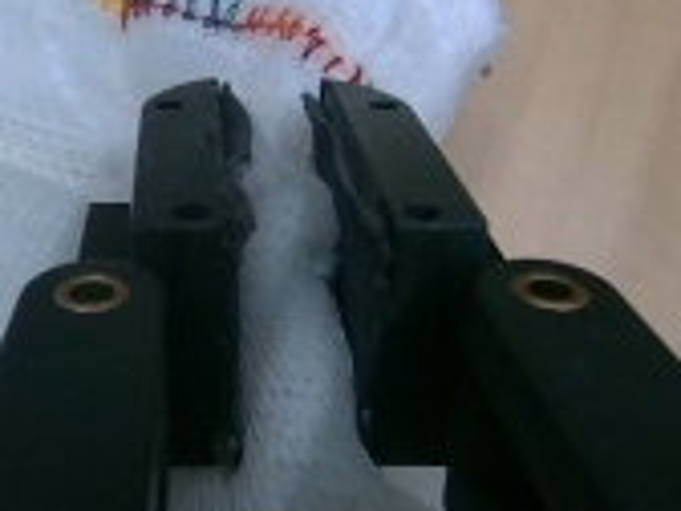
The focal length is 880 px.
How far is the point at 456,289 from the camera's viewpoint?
0.08m

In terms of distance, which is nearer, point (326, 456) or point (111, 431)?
point (111, 431)

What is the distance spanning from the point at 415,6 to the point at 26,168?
0.05 meters

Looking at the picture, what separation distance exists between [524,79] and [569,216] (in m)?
0.02

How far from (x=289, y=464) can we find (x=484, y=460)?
0.069ft

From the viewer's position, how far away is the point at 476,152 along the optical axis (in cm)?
14.3

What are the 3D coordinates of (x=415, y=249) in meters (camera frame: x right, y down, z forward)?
(0.006, -0.001, 0.080)

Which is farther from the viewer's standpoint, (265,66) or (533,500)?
(265,66)

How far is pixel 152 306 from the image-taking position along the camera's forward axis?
2.83 inches

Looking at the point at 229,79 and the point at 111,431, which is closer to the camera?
the point at 111,431

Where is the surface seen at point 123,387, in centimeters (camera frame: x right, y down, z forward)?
(-1.6, 1.0, 6.4)

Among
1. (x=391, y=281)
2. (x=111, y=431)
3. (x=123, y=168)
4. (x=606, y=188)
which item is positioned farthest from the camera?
(x=606, y=188)

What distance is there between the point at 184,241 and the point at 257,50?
3.8 centimetres

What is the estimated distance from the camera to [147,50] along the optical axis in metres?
0.11

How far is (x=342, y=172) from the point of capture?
0.10 m

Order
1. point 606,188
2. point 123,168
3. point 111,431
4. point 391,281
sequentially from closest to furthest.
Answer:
point 111,431, point 391,281, point 123,168, point 606,188

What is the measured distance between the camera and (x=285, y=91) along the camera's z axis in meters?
0.11

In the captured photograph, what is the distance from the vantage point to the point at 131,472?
5.7 cm

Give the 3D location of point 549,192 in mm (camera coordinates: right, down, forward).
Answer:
(32, -10, 143)

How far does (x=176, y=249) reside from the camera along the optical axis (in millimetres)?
79

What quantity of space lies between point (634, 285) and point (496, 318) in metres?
0.07

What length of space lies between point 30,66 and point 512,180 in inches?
2.98

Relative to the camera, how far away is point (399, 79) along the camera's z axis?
11.0 cm
